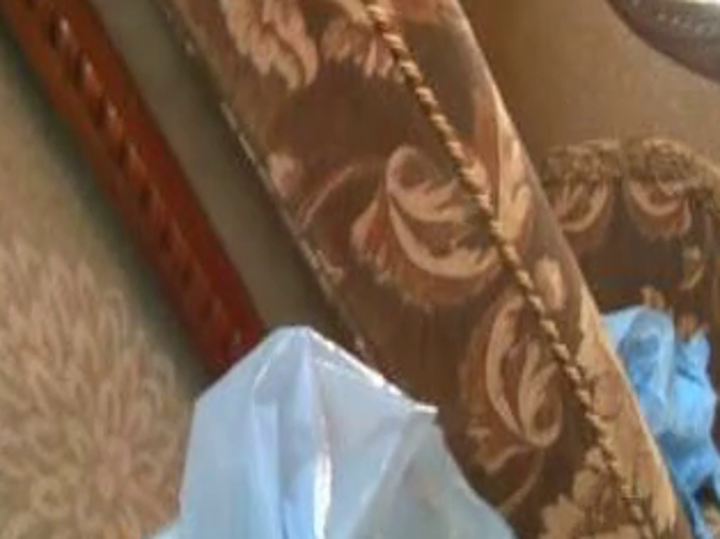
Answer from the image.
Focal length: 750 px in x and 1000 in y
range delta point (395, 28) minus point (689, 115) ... -964 mm.
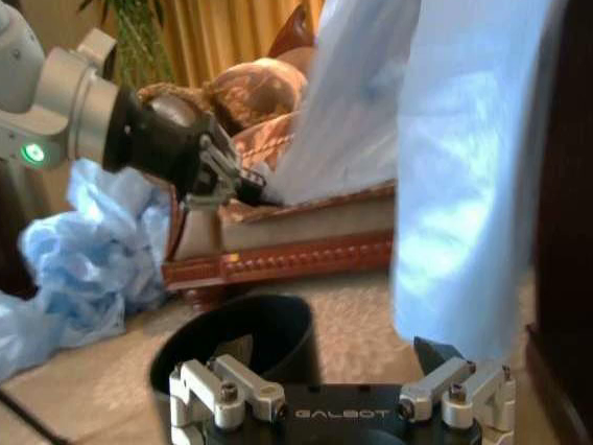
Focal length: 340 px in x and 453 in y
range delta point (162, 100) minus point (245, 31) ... -1650 mm.
